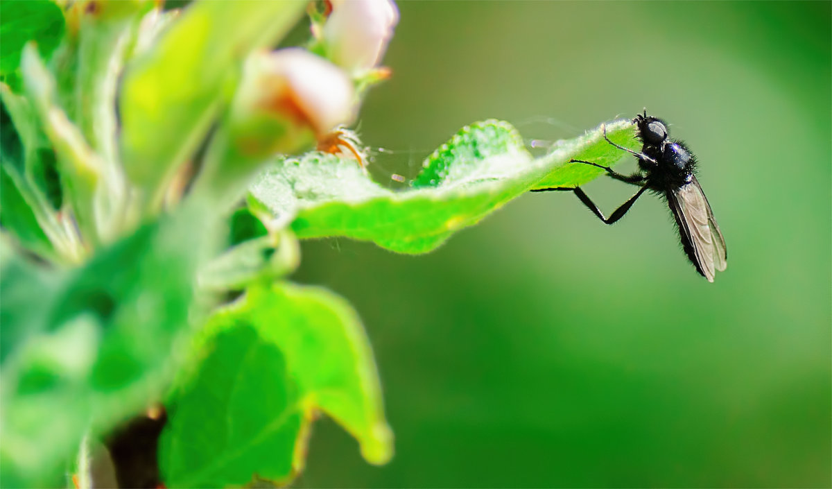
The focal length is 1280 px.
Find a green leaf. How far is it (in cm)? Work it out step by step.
Position in the image: (436, 191)
Endpoints: (249, 197), (636, 144)
Apparent span = √((636 - 249)² + (197 - 144)²) = 391 px
Real span ≈ 2.6 cm
Depth = focal length · real span / apparent span = 1280 · 2.6 / 391 = 8.5 cm
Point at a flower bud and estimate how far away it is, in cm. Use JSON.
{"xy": [288, 101], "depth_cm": 7.1}
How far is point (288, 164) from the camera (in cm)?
8.8
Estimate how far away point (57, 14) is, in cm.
8.3
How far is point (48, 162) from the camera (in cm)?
7.8
